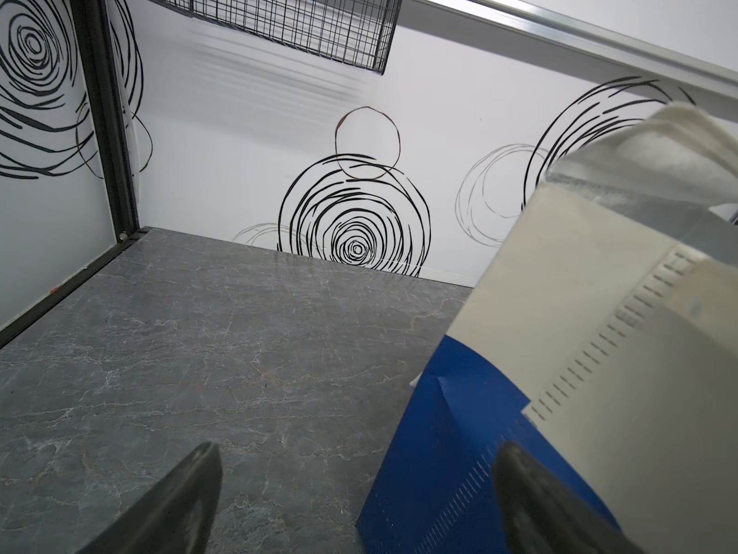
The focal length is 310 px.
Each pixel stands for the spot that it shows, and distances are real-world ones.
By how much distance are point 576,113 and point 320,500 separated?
67.8cm

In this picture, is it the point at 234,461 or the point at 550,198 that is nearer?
the point at 550,198

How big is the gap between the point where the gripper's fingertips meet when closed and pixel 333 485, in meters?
0.220

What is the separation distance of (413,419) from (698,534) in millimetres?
114

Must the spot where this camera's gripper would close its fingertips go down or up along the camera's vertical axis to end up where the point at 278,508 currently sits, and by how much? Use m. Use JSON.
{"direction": "down", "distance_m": 0.126}

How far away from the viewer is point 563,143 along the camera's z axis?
1.936 feet

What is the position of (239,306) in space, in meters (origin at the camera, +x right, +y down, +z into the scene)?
(-0.184, 0.040, 0.430)

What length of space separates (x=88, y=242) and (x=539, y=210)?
0.625 m

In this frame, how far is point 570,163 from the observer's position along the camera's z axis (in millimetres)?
114

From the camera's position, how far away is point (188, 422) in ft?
0.930

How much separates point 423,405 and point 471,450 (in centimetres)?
3.3

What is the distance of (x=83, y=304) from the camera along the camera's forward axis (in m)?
0.364

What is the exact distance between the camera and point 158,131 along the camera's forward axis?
0.515 m

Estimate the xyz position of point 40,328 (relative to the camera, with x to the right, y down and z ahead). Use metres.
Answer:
(-0.360, 0.053, 0.321)

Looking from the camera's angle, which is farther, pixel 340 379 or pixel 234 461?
pixel 340 379

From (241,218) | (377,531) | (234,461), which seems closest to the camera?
(377,531)

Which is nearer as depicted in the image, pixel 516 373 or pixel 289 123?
pixel 516 373

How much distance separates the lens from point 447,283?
2.133 ft

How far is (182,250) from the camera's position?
511 millimetres

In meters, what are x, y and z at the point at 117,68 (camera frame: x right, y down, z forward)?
(-0.386, -0.299, 0.459)

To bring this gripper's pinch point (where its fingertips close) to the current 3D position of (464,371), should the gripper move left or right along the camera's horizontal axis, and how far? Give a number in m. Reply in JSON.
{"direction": "right", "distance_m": 0.051}

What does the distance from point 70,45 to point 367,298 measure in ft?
1.765

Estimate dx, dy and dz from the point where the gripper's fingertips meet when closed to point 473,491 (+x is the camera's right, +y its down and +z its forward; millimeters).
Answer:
(54, 44, 54)

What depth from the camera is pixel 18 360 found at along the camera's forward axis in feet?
0.941

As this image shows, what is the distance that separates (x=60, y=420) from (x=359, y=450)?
268mm

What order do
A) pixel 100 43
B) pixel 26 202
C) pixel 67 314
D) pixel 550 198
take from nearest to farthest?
pixel 550 198
pixel 67 314
pixel 26 202
pixel 100 43

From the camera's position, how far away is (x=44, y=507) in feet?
0.684
